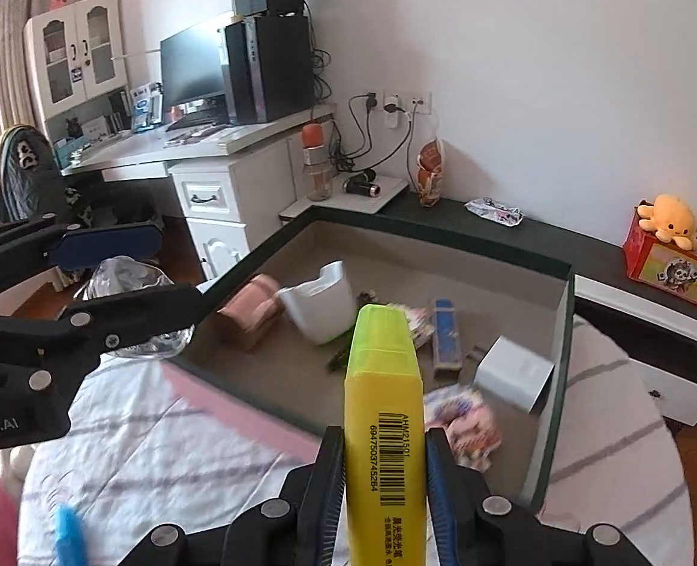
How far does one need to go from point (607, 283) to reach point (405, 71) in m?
0.92

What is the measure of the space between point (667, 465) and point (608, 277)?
87.0 cm

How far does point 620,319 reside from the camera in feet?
2.60

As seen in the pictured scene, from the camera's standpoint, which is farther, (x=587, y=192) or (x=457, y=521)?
(x=587, y=192)

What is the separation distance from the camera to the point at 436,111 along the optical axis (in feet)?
3.73

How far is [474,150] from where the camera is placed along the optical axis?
3.751 ft

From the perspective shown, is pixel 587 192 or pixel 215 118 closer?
pixel 587 192

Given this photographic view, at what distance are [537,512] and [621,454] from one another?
0.12 m

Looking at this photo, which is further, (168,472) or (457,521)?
(168,472)

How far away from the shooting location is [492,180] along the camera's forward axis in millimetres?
1170

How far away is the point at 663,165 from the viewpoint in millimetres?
796

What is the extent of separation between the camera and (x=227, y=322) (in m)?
0.29

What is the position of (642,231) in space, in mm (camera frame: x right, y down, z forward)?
(817, -190, 803)

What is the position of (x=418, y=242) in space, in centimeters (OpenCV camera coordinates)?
(6.9, -4.1, 36.4)

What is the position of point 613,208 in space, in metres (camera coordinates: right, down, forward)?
(0.850, -0.287, 0.972)

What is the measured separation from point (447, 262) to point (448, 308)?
0.222 feet

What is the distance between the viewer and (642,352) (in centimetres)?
78.1

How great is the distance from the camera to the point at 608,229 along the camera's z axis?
1.02 meters

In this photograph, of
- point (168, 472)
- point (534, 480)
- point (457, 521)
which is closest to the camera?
point (457, 521)

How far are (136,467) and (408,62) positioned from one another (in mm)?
1281

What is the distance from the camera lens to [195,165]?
3.395 ft

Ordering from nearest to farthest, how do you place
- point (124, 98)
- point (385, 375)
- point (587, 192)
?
point (385, 375) < point (587, 192) < point (124, 98)

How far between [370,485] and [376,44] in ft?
4.40
